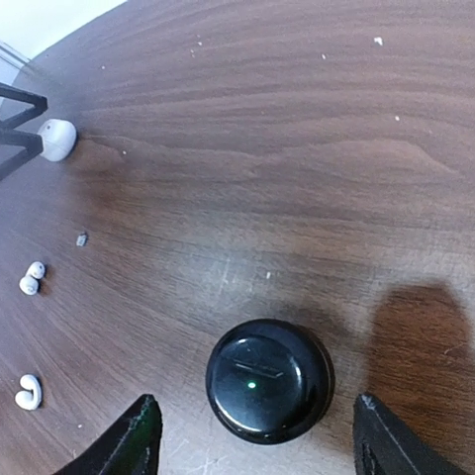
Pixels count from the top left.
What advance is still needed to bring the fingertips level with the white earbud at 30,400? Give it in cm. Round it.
7 cm.
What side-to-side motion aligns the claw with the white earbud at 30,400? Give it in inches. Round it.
Left by 7 in.
